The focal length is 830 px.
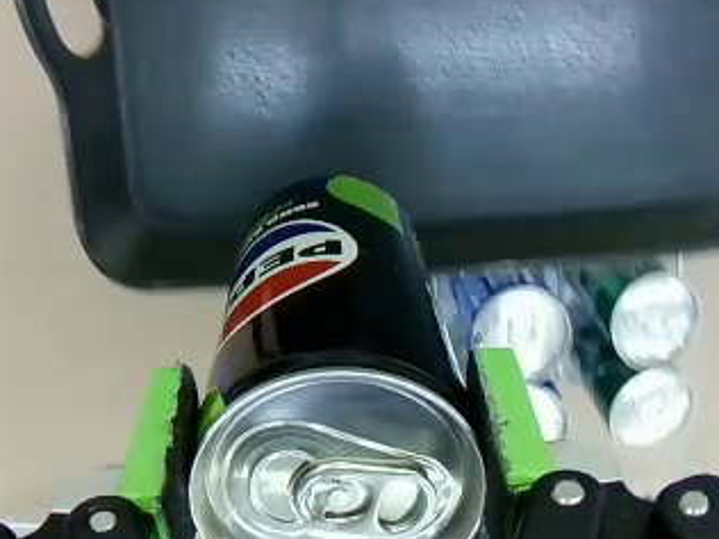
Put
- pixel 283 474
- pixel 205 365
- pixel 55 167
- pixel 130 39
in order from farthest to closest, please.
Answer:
pixel 205 365, pixel 55 167, pixel 130 39, pixel 283 474

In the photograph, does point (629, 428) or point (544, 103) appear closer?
point (544, 103)

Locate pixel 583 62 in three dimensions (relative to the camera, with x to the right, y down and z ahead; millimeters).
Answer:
(101, -89, 350)

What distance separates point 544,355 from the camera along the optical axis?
42.6cm

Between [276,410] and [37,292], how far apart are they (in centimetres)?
48.3

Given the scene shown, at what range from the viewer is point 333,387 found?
130 millimetres

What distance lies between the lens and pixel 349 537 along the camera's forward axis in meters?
0.133

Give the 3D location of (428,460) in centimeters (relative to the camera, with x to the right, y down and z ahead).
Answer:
(1.1, 3.1, 13.0)

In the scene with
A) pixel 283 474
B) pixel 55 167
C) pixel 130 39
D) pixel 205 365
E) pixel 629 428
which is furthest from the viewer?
pixel 205 365

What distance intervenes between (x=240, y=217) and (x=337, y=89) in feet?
0.239

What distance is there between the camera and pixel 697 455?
2.012 feet

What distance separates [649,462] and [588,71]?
377mm

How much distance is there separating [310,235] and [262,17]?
18.2cm

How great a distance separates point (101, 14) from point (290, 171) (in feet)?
0.361

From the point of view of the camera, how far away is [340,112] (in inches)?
14.03

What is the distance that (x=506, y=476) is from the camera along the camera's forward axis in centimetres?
11.6

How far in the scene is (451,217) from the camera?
1.220 ft

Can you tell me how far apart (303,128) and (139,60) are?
79 millimetres

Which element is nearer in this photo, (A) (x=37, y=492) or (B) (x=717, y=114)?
(B) (x=717, y=114)

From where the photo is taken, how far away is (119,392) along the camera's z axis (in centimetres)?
58.6

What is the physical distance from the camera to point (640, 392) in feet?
1.425

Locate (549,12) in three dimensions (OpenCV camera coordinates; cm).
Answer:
(8.5, -11.0, 34.3)

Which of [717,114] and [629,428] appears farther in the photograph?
[629,428]
